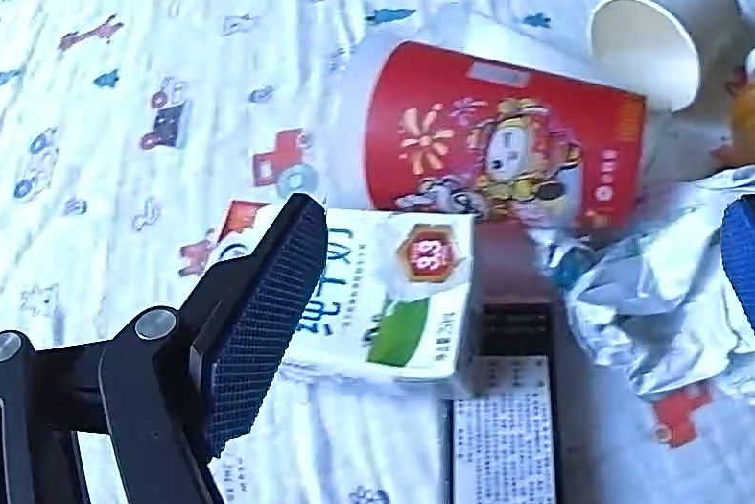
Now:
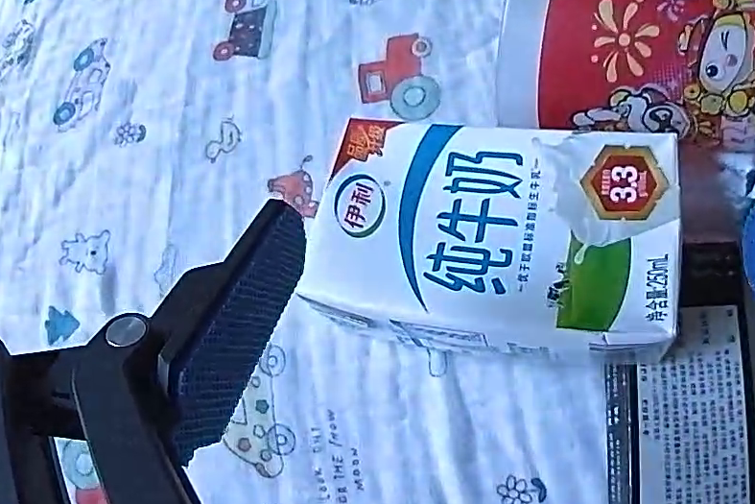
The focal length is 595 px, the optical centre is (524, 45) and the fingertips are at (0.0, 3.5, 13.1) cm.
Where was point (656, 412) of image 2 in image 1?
[470, 440]
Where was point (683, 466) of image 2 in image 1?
[492, 485]
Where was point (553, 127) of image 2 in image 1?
[378, 209]
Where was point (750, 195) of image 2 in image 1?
[551, 264]
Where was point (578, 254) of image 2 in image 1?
[389, 308]
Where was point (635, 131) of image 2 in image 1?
[443, 212]
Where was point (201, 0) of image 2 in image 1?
[132, 97]
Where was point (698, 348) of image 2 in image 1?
[510, 390]
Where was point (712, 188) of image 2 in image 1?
[517, 258]
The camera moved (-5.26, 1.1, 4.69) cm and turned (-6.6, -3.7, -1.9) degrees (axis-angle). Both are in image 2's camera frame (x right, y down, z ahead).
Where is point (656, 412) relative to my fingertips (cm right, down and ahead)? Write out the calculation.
In image 1: (470, 440)
Lens distortion: too large to triangulate
Depth by eye ≈ 15.3 cm
Right of the camera ≈ 4.0 cm
Down from the camera ≈ 11.2 cm
From the fingertips = (right, down, depth) - fingertips = (4.0, 11.2, 15.3) - (0.0, 3.5, 13.1) = (4.0, 7.7, 2.2) cm
Between the fingers? no
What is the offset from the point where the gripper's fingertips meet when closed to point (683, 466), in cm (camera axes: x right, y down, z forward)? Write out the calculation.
In image 1: (492, 485)
Lens distortion: too large to triangulate
Depth by eye ≈ 14.2 cm
Right of the camera ≈ 4.8 cm
Down from the camera ≈ 12.7 cm
From the fingertips = (right, down, depth) - fingertips = (4.8, 12.7, 14.2) - (0.0, 3.5, 13.1) = (4.8, 9.2, 1.1) cm
Between the fingers? no
